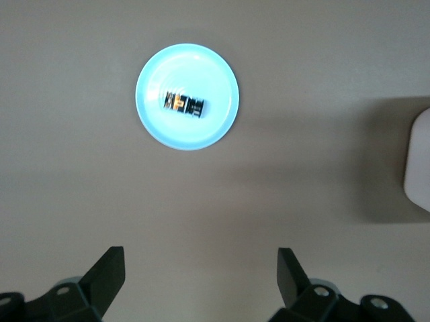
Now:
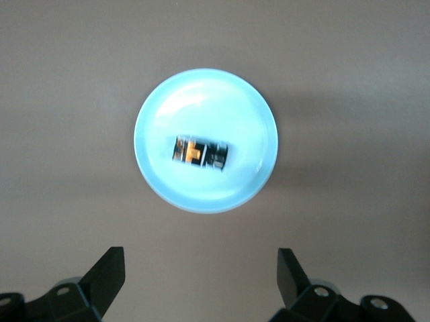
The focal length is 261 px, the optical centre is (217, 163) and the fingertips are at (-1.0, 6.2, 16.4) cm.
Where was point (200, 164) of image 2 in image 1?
[183, 111]
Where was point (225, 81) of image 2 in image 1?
[202, 53]
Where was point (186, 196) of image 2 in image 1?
[173, 136]
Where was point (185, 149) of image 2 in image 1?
[173, 100]
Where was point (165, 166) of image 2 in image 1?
[158, 113]
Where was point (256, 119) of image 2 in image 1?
[224, 82]
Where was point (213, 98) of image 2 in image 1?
[194, 66]
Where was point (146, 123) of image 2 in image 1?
[145, 83]
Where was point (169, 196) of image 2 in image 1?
[160, 136]
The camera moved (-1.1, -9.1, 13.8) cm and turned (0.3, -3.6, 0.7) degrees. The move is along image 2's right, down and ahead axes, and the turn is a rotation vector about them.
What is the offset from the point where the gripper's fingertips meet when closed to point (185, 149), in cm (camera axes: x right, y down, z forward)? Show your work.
In image 1: (173, 100)
Lens distortion: small
Without the rotation = (173, 100) rotated by (-0.3, 3.6, -0.7) degrees = (189, 102)
Disparity in y = 102 - 149 = -47 px
Pixels from centre = 102 - 163 = -61 px
Depth = (focal length * move down - pixels from centre * move ahead) / disparity = (261 * (-9.1) - (-61) * 13.8) / (-47) = (-2375.1 - (-841.8)) / (-47) = -1533.3 / (-47) = 32.6 cm
Right of the camera = (x - centre x) * depth / focal length = (185 - 217) * 32.6 / 261 = -4.0 cm
Down from the camera = (y - centre y) * depth / focal length = (149 - 163) * 32.6 / 261 = -1.7 cm
From the fingertips = (right, down, depth) - fingertips = (-4.0, -1.7, 32.6) - (-1.0, 6.2, 16.4) = (-3.0, -7.9, 16.2) cm
Between the fingers? no
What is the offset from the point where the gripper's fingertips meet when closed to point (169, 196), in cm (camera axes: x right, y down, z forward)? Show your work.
In image 1: (160, 136)
Lens distortion: small
Without the rotation = (160, 136) rotated by (-0.3, 3.6, -0.7) degrees = (177, 138)
Disparity in y = 138 - 196 = -58 px
Pixels from centre = 138 - 163 = -25 px
Depth = (focal length * move down - pixels from centre * move ahead) / disparity = (261 * (-9.1) - (-25) * 13.8) / (-58) = (-2375.1 - (-345)) / (-58) = -2030.1 / (-58) = 35.0 cm
Right of the camera = (x - centre x) * depth / focal length = (169 - 217) * 35.0 / 261 = -6.4 cm
Down from the camera = (y - centre y) * depth / focal length = (196 - 163) * 35.0 / 261 = 4.4 cm
From the fingertips = (right, down, depth) - fingertips = (-6.4, 4.4, 35.0) - (-1.0, 6.2, 16.4) = (-5.4, -1.8, 18.6) cm
Between the fingers? no
